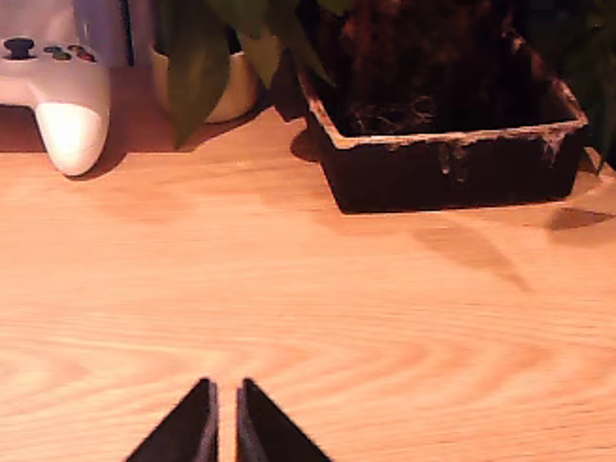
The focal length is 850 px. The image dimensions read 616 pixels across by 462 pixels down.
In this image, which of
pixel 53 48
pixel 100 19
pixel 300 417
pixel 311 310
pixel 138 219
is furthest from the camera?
pixel 100 19

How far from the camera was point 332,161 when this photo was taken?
42.3 cm

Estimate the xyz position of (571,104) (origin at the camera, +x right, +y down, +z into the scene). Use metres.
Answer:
(0.126, -0.061, 0.431)

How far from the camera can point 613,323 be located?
1.189ft

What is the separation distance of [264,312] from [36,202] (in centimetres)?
15.3

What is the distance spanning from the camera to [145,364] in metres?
0.332

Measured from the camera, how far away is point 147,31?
593mm

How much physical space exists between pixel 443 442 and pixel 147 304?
0.449 feet

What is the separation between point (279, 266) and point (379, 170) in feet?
0.226

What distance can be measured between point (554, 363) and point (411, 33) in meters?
0.201

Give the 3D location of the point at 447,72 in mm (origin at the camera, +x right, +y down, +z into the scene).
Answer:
(76, -87, 481)

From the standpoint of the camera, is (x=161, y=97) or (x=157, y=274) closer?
(x=157, y=274)

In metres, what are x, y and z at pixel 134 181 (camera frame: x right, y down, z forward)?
(-0.094, -0.027, 0.457)

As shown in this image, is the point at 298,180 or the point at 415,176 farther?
the point at 298,180

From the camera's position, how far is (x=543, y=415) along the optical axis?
315 mm

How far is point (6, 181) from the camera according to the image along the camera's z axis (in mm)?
455

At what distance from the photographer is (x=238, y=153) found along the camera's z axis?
48.6cm

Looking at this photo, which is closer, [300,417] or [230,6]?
[300,417]

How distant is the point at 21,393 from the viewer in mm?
317

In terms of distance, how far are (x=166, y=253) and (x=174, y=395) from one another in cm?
9.6

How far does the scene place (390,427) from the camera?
30.9 cm

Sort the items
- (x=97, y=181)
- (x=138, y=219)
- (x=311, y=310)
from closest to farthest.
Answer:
(x=311, y=310)
(x=138, y=219)
(x=97, y=181)

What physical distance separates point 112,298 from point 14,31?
28.5 centimetres
